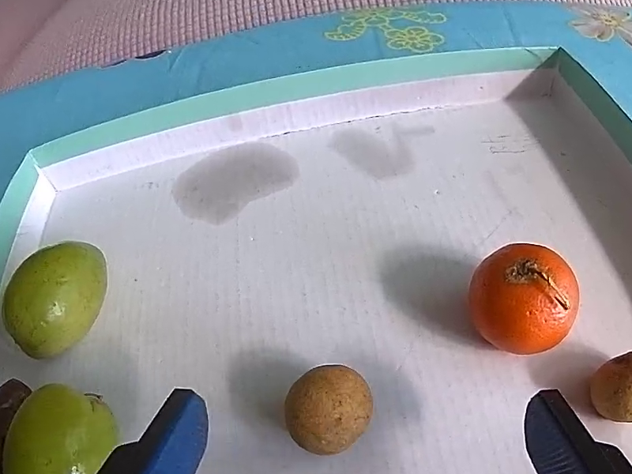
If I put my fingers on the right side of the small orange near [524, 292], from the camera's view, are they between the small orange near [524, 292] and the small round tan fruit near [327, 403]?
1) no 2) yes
1

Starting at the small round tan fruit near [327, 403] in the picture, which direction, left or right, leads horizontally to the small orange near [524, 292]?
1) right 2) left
1

